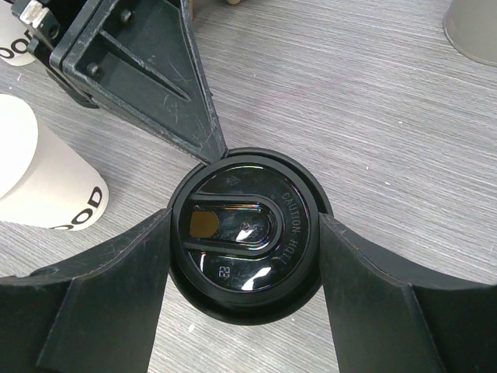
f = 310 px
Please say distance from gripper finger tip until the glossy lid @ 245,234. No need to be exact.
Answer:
9 millimeters
